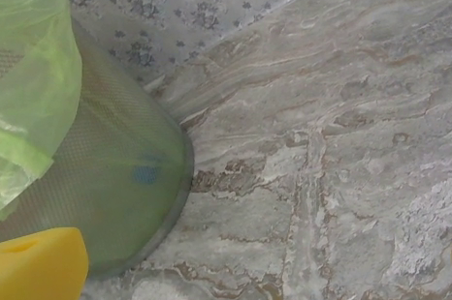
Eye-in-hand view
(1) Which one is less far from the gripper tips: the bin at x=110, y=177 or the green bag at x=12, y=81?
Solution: the green bag
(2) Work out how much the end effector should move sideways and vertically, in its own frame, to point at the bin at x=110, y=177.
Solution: 13.7 cm left, 13.1 cm down
